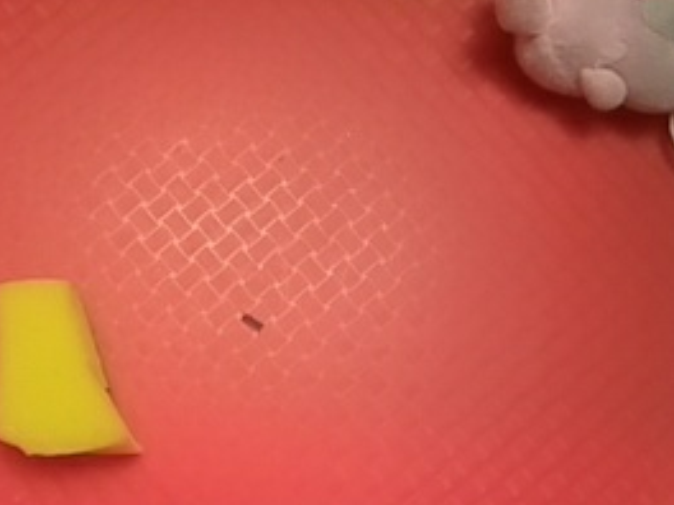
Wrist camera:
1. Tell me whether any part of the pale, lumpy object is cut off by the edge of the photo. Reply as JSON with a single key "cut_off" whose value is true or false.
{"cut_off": true}
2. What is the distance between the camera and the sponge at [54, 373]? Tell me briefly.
From where the picture was taken, the sponge at [54, 373] is about 25.7 centimetres away.
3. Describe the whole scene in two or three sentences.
A red surface with a woven-looking pattern fills the view, with a bright patch of glare near the middle. A yellow, sponge-like piece is cut off by the left edge, and a pale, rounded, lumpy object is partly visible in the top right corner. A tiny dark fragment lies on the surface between them.
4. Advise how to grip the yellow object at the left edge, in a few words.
Pinch its sides gently.
